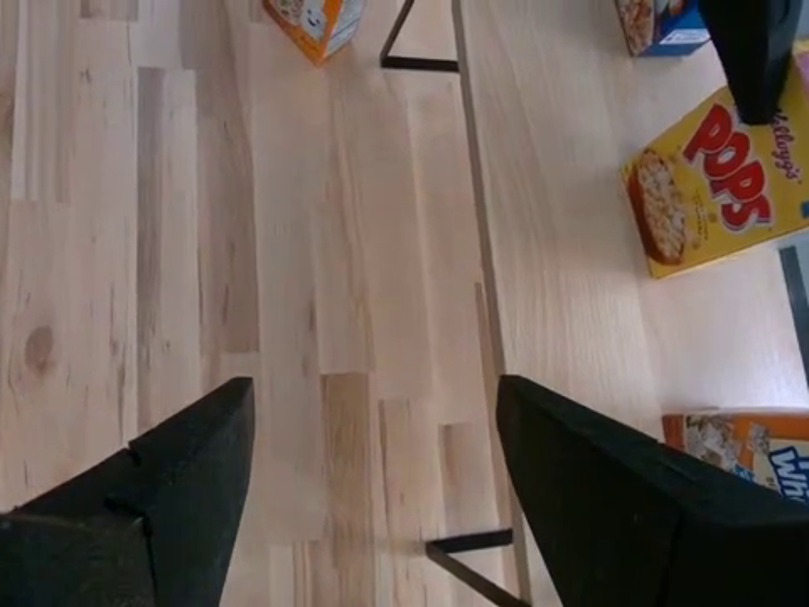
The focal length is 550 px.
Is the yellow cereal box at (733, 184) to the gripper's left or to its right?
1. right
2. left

1. right

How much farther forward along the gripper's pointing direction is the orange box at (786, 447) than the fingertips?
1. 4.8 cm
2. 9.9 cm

2. 9.9 cm

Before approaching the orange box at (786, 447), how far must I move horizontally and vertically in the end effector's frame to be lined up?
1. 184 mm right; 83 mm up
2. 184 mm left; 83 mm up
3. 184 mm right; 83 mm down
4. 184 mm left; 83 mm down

3. 184 mm right; 83 mm down

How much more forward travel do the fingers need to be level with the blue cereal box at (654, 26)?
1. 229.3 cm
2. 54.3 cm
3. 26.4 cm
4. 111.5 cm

3. 26.4 cm

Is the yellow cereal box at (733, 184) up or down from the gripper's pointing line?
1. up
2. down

1. up

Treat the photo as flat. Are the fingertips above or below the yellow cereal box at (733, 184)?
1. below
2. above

1. below

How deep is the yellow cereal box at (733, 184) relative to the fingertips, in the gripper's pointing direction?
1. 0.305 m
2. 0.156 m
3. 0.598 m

2. 0.156 m

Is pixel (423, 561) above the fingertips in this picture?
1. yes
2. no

2. no

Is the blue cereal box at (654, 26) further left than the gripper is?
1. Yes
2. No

2. No

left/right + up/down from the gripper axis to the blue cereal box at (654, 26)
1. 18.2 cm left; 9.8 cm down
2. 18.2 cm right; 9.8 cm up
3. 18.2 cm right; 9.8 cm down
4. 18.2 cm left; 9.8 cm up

2. 18.2 cm right; 9.8 cm up

